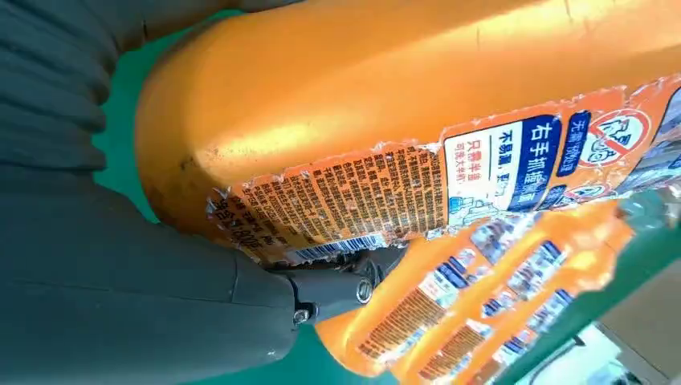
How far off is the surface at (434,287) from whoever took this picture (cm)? The depth is 23.9 cm.
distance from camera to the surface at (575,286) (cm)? That's 33.7 cm.
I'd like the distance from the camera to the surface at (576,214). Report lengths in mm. Somewhere near 275 mm.
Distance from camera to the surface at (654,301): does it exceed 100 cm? No.
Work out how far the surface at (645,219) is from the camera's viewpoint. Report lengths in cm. Close to 31.5 cm.
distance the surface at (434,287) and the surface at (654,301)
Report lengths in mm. Roughly 578 mm.
